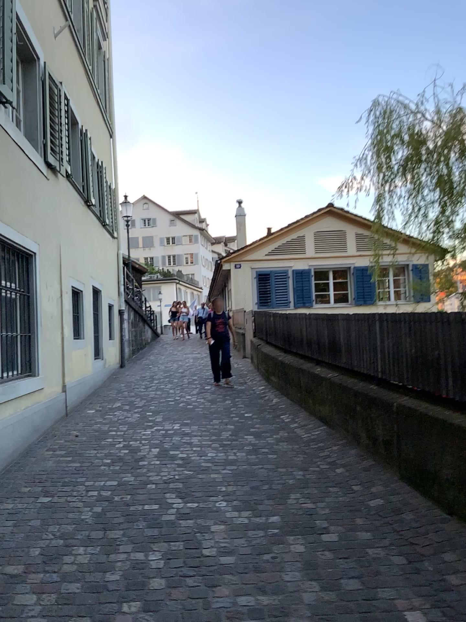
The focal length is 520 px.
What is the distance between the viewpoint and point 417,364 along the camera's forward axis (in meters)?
3.87

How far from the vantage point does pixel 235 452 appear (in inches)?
196

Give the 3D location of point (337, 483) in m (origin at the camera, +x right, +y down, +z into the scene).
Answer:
(0.83, 1.41, 4.07)

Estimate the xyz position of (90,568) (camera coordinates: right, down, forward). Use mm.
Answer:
(-767, 1424, 2787)

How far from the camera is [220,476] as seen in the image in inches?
168

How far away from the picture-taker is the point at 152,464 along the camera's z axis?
4.56 meters

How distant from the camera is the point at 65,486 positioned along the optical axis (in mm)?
3990

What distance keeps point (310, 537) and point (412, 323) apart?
1742 millimetres

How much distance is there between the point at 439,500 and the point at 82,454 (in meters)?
3.09

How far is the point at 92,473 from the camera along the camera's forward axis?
4270mm

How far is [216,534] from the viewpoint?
10.4 ft

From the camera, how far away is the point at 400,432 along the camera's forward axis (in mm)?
4027

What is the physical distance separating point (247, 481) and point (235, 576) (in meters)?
1.45

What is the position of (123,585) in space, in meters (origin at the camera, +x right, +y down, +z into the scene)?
(-0.55, 1.43, 2.63)

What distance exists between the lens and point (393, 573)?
2725 millimetres
